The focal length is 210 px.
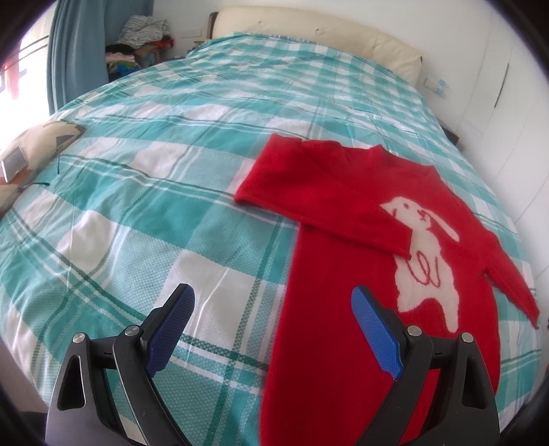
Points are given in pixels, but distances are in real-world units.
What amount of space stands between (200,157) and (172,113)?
0.204 m

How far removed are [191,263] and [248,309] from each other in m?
0.067

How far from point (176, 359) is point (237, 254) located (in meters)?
0.113

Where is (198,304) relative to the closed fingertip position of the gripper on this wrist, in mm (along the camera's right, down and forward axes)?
(-61, 28, 29)

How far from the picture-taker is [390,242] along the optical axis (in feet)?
0.733

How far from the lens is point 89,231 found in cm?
18.3

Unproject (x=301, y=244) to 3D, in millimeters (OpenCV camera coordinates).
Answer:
(30, 17, 213)

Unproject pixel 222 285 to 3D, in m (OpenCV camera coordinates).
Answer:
(-0.043, 0.050, 0.177)

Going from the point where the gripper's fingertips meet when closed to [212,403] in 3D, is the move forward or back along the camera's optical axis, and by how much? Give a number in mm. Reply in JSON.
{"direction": "back", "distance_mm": 21}

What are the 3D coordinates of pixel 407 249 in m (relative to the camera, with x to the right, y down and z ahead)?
(0.167, 0.026, 0.221)

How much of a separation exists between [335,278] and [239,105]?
41.8 cm

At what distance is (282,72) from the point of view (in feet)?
2.663

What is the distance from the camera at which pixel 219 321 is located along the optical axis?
15.4 centimetres

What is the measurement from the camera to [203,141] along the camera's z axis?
31.0 centimetres

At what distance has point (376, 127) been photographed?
1.596 ft

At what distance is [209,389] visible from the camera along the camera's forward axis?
0.382 feet

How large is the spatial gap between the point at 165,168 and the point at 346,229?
253 mm

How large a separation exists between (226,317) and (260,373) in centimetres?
5.4

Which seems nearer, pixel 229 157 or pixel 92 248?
pixel 92 248

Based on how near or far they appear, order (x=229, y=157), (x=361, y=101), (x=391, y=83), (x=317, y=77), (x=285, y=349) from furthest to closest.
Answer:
(x=391, y=83) → (x=317, y=77) → (x=361, y=101) → (x=229, y=157) → (x=285, y=349)

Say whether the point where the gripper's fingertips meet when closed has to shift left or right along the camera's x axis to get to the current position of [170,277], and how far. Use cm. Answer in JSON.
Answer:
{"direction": "left", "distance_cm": 9.0}

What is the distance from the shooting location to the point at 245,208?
242mm

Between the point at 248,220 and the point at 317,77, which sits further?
the point at 317,77

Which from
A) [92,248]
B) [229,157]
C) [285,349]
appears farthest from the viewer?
[229,157]

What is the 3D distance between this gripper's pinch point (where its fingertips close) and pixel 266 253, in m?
0.079

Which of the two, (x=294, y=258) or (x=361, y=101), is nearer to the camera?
(x=294, y=258)

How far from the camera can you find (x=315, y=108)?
485 millimetres
